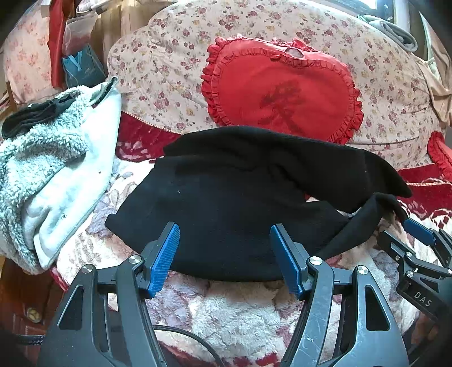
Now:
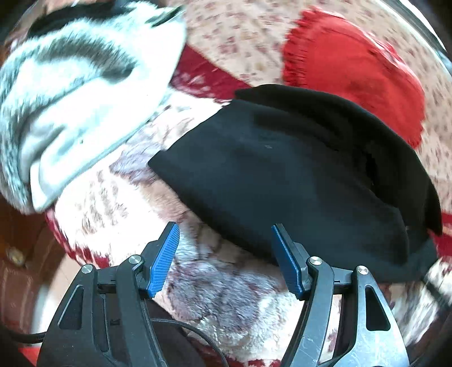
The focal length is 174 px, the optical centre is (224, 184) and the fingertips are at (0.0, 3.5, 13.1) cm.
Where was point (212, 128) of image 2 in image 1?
[142, 188]
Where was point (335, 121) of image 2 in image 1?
[238, 147]
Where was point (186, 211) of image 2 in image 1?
[133, 252]
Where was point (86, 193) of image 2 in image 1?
[75, 250]
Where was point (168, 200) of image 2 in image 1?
[121, 245]
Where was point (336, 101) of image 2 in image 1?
[235, 131]
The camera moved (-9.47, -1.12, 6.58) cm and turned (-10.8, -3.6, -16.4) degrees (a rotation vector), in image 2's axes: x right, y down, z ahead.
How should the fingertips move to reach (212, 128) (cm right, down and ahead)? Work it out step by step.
Same point in image 1: (142, 188)
Lens distortion: too large to triangulate
Depth by eye ≈ 21.5 cm
Right of the camera ≈ -1.5 cm
Down from the camera ≈ -7.2 cm
Offset = (right, down, depth) − fingertips = (-1.5, -7.2, 21.5) − (0.0, 3.5, 13.1) = (-1.5, -10.7, 8.4) cm
Between the fingers? no
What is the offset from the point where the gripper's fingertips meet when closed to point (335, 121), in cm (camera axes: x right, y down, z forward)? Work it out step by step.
Same point in image 1: (238, 147)
Lens distortion: too large to triangulate
Depth by eye ≈ 19.5 cm
Right of the camera ≈ 15.5 cm
Down from the camera ≈ -8.8 cm
Offset = (right, down, depth) − fingertips = (15.5, -8.8, 19.5) − (0.0, 3.5, 13.1) = (15.5, -12.3, 6.4) cm
Between the fingers? no
